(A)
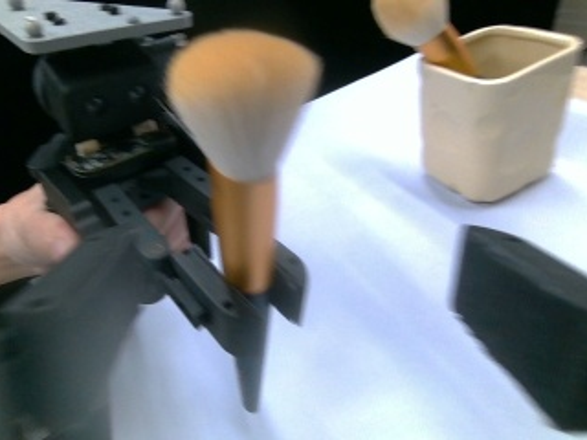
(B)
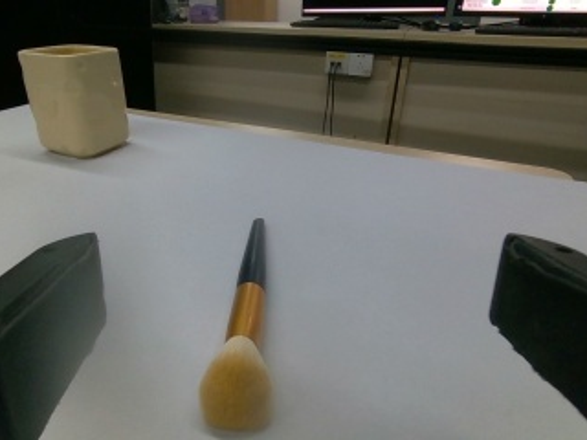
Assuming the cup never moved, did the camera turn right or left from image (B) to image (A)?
left

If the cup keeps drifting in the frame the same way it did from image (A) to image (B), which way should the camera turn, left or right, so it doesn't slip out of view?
left

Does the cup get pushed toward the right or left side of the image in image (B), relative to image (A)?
left

